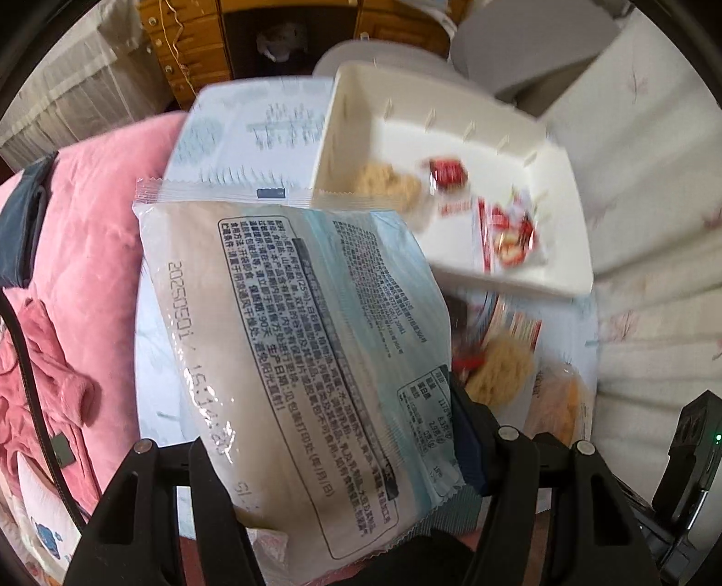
the spot at (443, 134) or the spot at (281, 334) in front: The spot at (281, 334).
direct distance the beige rice cake seen at (386, 185)–the spot at (235, 326): 0.271 m.
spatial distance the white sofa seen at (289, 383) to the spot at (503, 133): Not in this picture.
range the spot at (569, 112) to the spot at (297, 330): 0.599 m.
